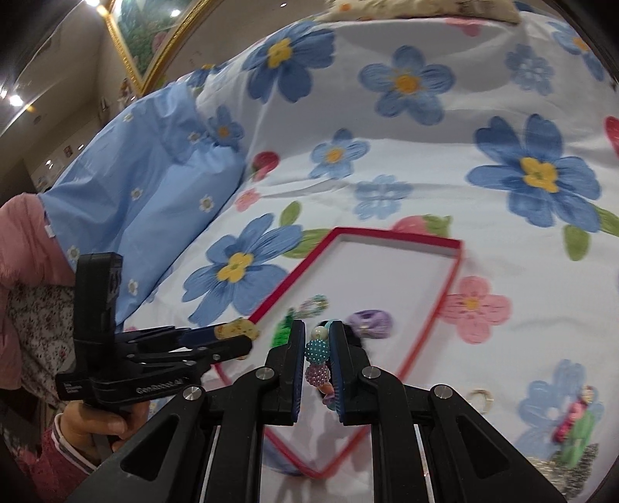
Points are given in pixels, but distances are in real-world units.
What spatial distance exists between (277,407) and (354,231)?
33.2cm

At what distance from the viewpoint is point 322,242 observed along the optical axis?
1.254 feet

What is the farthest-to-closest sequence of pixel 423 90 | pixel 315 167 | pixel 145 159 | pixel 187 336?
1. pixel 145 159
2. pixel 315 167
3. pixel 423 90
4. pixel 187 336

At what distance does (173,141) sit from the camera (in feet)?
2.143

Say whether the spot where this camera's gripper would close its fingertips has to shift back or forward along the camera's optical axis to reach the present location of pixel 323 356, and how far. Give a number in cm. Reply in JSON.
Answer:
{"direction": "back", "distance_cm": 1.9}

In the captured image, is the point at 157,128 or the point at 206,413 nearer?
the point at 206,413

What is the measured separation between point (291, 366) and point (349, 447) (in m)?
0.130

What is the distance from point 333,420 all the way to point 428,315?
144 mm

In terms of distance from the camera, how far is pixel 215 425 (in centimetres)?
6.1

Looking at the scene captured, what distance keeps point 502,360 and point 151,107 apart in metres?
1.135

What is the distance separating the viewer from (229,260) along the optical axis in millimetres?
480

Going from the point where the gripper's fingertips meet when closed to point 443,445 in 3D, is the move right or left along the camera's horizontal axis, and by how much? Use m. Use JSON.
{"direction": "right", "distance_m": 0.034}

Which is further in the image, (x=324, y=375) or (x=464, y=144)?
(x=464, y=144)

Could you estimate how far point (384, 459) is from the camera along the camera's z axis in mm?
42

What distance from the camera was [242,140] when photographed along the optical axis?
0.634 metres

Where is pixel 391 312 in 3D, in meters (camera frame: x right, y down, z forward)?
(0.087, 0.053, 0.256)

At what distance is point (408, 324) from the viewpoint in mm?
235

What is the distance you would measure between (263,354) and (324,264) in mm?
164

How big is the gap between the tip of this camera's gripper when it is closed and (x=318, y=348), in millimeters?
18

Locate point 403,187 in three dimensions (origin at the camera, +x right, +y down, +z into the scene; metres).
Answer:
(0.155, -0.135, 0.380)

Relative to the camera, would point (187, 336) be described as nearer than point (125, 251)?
Yes

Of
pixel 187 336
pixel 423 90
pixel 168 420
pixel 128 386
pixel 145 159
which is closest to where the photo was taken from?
pixel 168 420

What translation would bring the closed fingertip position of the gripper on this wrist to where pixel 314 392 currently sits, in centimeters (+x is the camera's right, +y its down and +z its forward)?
(-0.2, 9.2, 9.0)

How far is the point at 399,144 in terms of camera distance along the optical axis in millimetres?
412

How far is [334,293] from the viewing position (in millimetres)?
318

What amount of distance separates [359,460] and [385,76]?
569mm

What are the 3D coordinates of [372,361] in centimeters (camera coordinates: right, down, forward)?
(5.9, 9.6, 22.3)
